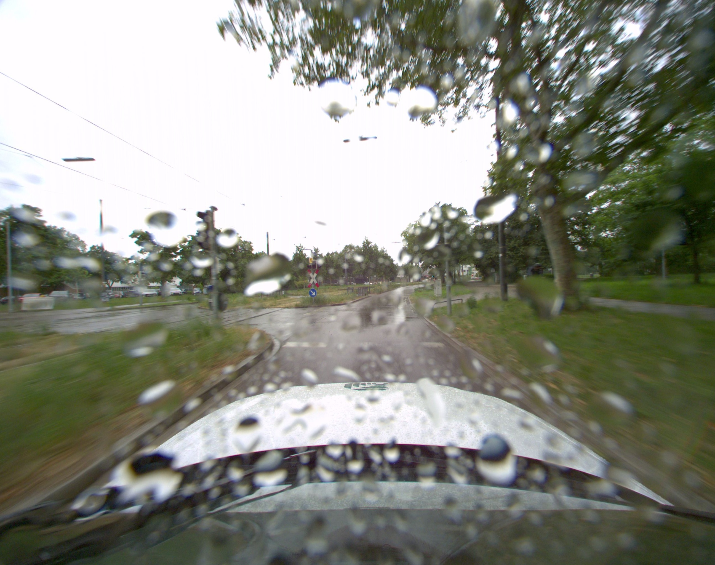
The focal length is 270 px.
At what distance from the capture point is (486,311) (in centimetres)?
963

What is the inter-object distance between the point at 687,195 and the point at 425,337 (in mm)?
16466

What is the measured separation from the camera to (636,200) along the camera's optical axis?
49.1 feet

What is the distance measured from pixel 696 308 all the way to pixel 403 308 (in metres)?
10.4

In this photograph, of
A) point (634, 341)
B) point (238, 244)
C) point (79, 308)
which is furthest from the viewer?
point (238, 244)

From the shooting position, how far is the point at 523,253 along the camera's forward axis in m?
30.2

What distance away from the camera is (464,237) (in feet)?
117

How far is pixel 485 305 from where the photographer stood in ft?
36.2

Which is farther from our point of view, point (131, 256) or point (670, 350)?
point (131, 256)

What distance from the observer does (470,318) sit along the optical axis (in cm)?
874

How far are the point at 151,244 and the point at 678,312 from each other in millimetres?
39401

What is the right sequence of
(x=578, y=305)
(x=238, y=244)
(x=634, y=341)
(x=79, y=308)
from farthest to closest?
(x=238, y=244) → (x=79, y=308) → (x=578, y=305) → (x=634, y=341)

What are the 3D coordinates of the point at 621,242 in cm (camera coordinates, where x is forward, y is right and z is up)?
(1511, 1462, 215)

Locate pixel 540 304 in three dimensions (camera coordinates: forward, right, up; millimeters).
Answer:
(8394, 5577, -726)

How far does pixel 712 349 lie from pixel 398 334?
5.63 metres

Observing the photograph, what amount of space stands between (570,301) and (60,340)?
15.5m

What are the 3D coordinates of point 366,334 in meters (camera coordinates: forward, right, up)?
(7.68, 0.12, -1.52)

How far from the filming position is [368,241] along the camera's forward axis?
3691cm

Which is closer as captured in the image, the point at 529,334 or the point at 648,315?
the point at 529,334

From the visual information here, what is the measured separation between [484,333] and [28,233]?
36.8m

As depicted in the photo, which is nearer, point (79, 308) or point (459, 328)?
point (459, 328)

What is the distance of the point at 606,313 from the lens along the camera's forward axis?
698 cm

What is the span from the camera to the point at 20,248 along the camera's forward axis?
23.3 meters
